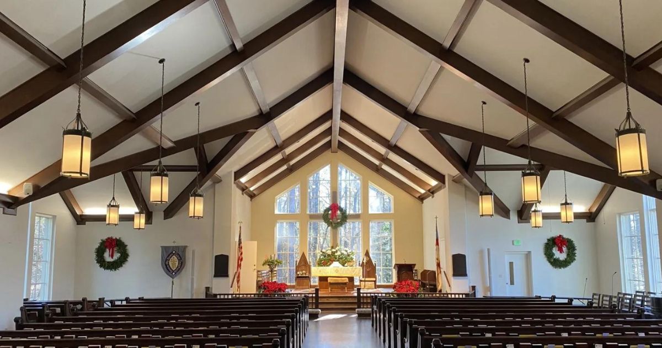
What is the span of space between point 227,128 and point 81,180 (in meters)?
3.15

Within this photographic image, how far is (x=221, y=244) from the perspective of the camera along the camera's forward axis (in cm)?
1411

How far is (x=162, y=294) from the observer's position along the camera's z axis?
45.6ft

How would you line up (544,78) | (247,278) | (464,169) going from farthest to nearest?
(247,278)
(464,169)
(544,78)

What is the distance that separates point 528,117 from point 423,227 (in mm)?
10609

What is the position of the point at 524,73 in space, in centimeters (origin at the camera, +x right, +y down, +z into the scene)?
(283, -146, 724)

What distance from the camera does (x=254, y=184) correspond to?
17.0 metres

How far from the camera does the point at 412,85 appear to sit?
32.2 ft

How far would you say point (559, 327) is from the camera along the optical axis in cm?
520

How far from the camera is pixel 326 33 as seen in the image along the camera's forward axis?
9102 mm

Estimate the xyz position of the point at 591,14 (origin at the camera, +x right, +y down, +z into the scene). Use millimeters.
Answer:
(2909, -1786, 5543)

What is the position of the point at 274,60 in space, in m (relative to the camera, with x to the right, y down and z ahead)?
(-1.02, -2.05, 8.98)

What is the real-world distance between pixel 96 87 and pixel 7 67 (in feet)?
3.94

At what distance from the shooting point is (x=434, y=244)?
52.5ft

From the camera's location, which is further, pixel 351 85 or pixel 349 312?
pixel 349 312

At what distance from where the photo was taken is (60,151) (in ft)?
26.2

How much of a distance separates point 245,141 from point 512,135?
6011mm

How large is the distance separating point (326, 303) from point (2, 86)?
34.3 feet

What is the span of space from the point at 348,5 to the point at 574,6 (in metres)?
3.30

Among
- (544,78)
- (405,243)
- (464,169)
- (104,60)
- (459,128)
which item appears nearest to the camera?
(104,60)

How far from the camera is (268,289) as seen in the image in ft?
46.2

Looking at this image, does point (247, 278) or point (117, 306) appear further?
point (247, 278)

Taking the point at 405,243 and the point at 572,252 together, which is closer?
the point at 572,252
